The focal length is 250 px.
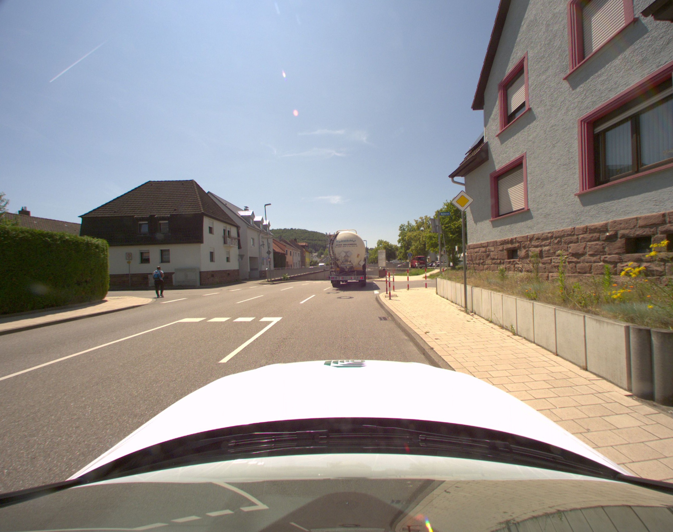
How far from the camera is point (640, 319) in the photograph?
2.81 metres

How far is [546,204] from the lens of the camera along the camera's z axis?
22.7ft

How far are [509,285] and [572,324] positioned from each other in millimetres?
3183

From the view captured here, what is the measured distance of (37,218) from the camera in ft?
95.5

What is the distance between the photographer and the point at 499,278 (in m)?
6.63

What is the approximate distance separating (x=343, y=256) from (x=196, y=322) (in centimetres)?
1017

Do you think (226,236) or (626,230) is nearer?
(626,230)

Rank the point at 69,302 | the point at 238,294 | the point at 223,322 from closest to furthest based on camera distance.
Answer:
the point at 223,322 < the point at 69,302 < the point at 238,294

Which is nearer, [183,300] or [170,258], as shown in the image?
[183,300]

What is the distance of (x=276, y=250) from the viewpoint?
51.6 m

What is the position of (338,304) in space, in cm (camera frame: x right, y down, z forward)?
(-9, 156, 1000)

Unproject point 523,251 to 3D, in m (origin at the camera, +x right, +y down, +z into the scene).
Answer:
(5.63, -0.40, 7.80)

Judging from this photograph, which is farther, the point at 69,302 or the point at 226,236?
the point at 226,236

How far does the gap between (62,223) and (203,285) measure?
2402 centimetres

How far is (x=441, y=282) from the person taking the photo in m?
9.79

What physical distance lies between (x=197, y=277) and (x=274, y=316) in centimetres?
1918

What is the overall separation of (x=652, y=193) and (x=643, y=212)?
34 cm

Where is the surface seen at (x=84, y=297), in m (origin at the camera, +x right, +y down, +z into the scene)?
(-10.09, 1.27, 9.91)

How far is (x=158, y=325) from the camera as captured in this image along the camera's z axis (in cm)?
672

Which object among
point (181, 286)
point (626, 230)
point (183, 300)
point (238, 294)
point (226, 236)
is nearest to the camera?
point (626, 230)

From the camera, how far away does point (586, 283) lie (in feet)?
15.3

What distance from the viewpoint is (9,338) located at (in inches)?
228

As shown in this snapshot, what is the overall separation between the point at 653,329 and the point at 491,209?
8.03 metres
